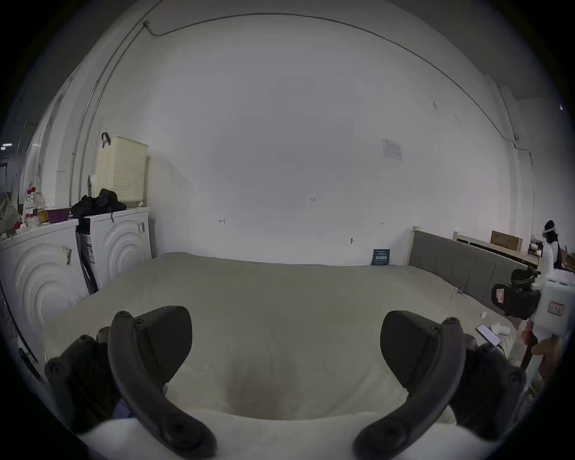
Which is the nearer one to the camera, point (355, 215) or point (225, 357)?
point (225, 357)

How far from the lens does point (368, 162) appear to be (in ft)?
3.838

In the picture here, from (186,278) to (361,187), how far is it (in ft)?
4.314

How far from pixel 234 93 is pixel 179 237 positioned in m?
1.220

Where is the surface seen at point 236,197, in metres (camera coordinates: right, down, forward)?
(-0.364, -0.237, 1.153)

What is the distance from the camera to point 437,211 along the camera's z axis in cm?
128.5

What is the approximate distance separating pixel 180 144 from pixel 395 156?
1764 mm

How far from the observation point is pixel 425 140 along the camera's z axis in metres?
1.159

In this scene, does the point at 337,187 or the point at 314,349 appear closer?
the point at 314,349

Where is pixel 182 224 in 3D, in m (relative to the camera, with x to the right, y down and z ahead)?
(-0.817, -0.046, 1.157)

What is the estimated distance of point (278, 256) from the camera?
124.1 cm

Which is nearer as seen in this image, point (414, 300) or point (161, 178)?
point (414, 300)

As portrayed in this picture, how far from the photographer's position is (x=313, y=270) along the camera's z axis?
1.091 m

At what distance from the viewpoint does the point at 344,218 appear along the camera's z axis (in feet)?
4.039

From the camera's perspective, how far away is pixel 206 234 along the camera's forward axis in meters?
1.181

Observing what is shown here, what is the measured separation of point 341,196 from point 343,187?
7.3 cm

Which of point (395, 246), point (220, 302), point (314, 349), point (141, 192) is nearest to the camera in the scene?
point (314, 349)

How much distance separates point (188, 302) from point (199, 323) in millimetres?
145

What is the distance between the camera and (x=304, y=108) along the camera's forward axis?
41.98 inches

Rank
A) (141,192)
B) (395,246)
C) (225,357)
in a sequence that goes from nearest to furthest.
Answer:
(225,357), (141,192), (395,246)

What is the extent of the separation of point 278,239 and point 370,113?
130.3 cm

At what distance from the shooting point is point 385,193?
1221 millimetres

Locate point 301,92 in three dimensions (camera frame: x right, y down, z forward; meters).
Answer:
(0.106, -1.083, 1.035)
